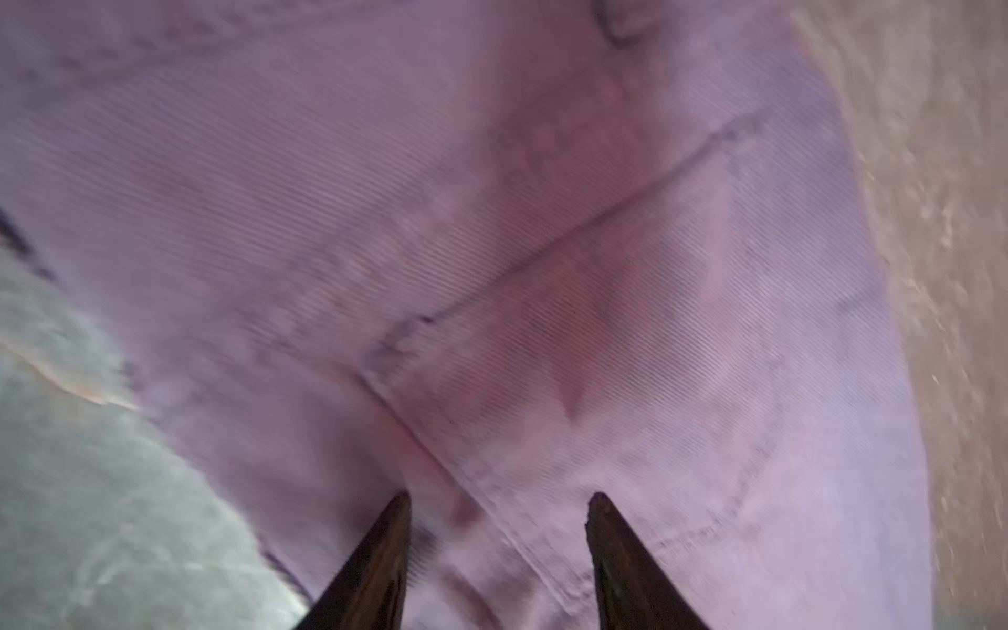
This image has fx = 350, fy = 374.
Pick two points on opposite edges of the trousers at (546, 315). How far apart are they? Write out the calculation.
Real span ≈ 30.8 cm
Edges: (93, 315), (890, 315)
Apparent span = 890 − 93 = 797 px
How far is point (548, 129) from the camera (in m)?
0.108
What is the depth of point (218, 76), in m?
0.082
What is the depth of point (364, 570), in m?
0.069
